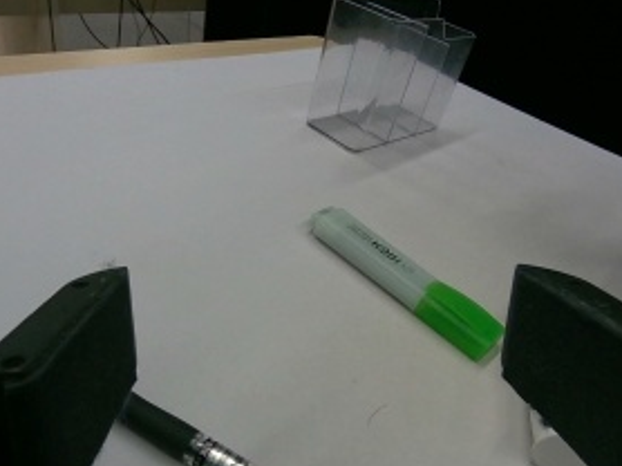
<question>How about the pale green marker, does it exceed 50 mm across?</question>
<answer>no</answer>
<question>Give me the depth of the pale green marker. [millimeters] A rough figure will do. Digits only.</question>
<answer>242</answer>
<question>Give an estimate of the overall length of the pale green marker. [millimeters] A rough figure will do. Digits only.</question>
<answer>118</answer>
